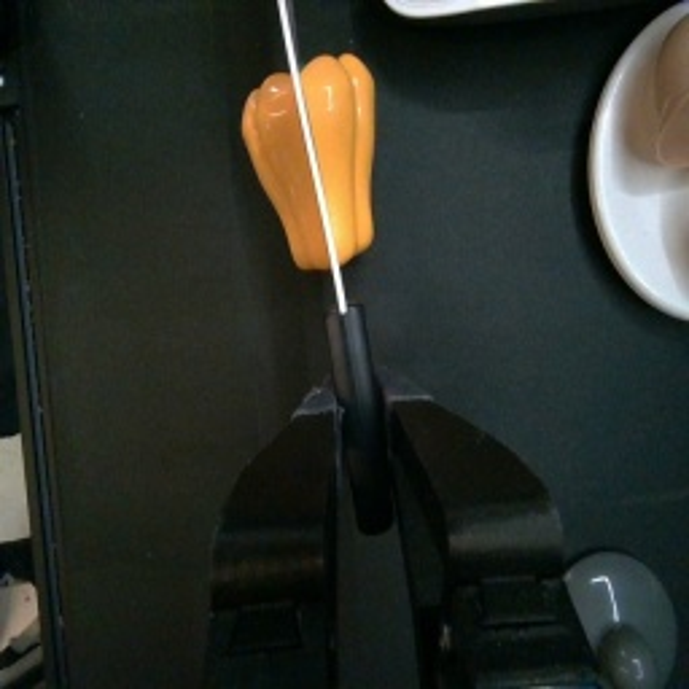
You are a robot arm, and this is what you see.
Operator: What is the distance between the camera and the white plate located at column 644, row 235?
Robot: About 18.2 centimeters from the camera.
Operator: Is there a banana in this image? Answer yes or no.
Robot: No
